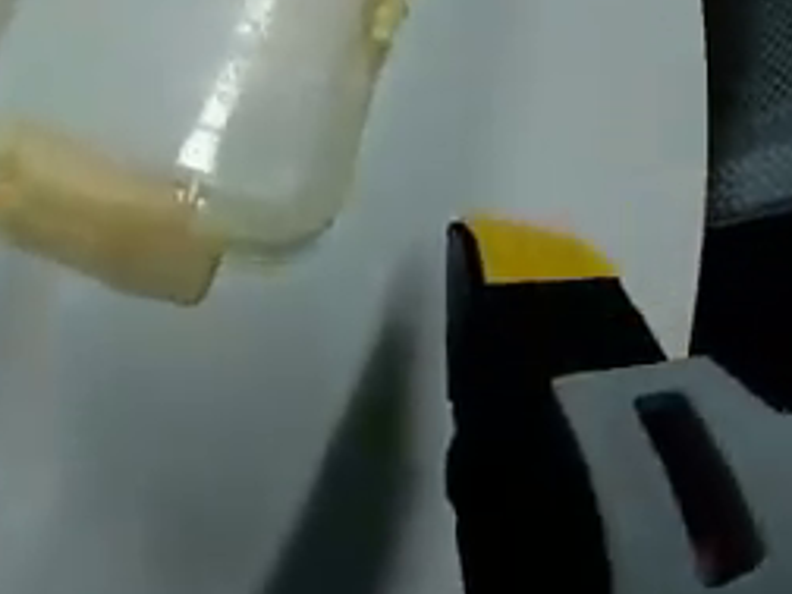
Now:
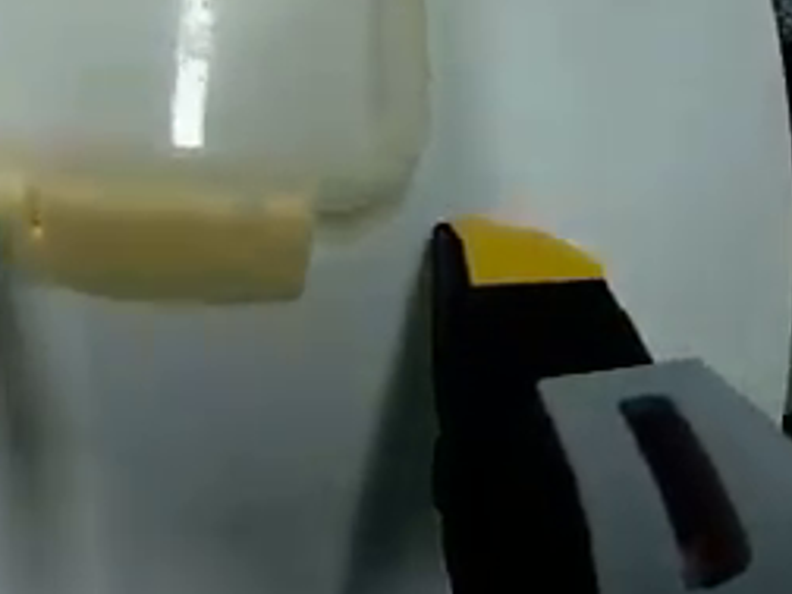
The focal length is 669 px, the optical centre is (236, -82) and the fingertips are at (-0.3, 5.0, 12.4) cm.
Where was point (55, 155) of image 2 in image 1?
[47, 133]
